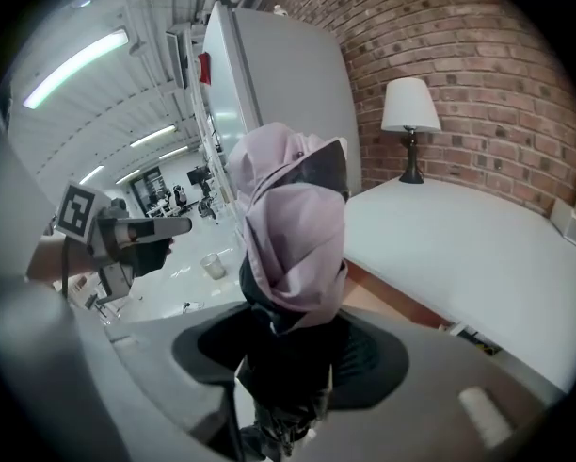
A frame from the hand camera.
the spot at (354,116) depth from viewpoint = 52 centimeters
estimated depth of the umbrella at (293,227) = 6 centimeters
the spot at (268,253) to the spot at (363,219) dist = 28 centimeters
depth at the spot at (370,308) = 32 centimeters
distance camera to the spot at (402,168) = 51 centimeters
